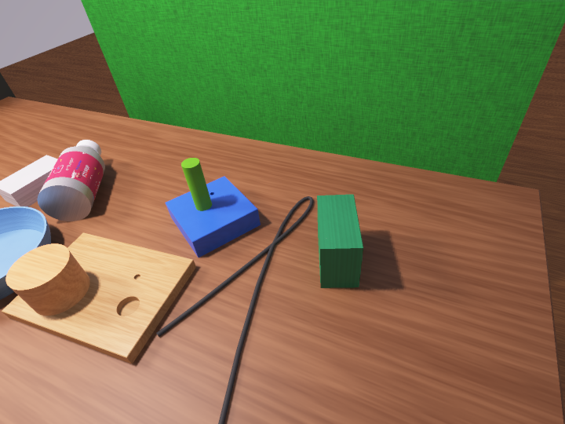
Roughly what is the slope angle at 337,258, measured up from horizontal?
90 degrees
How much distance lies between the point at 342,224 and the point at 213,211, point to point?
14 cm
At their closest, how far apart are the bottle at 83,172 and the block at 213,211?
9 cm
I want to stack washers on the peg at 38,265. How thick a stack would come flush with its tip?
4 cm
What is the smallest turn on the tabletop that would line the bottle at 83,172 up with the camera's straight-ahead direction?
6 degrees
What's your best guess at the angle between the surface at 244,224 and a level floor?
90 degrees
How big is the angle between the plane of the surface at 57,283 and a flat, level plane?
90 degrees
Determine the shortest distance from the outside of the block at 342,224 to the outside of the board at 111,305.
12 cm
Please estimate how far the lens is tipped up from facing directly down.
48 degrees
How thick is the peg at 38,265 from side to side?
5 cm
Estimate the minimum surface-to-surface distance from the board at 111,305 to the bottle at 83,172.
4 cm
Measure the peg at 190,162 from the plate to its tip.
5 cm
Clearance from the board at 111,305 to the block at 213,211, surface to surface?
1 cm
